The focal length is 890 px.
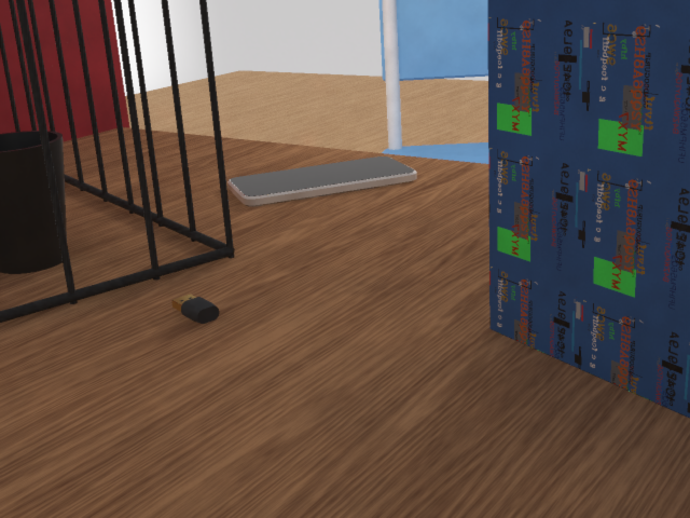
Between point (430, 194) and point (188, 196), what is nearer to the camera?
point (188, 196)

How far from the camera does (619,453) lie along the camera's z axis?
0.333 meters

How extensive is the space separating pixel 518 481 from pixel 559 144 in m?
0.142

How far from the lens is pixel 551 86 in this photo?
37.1 centimetres

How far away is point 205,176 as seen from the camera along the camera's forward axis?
77.7 centimetres

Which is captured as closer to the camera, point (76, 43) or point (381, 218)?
point (381, 218)

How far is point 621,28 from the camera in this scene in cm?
33.5

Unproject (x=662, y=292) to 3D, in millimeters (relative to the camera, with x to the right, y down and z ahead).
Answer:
(124, 13, 349)

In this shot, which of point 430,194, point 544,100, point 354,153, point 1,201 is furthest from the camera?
point 354,153

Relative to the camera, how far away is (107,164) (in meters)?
0.844

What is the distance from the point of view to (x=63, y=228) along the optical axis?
1.627 feet

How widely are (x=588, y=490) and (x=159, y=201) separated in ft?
1.344

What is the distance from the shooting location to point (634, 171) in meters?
0.346

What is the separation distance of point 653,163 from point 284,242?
11.84 inches

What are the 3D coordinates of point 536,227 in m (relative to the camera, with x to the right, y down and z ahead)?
(0.086, -0.014, 0.399)

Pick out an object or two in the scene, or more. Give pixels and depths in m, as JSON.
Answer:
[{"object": "USB stick", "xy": [196, 309], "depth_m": 0.470}, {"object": "phone", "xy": [319, 180], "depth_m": 0.706}]

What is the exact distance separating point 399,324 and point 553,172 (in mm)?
120

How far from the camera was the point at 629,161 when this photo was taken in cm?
34.7
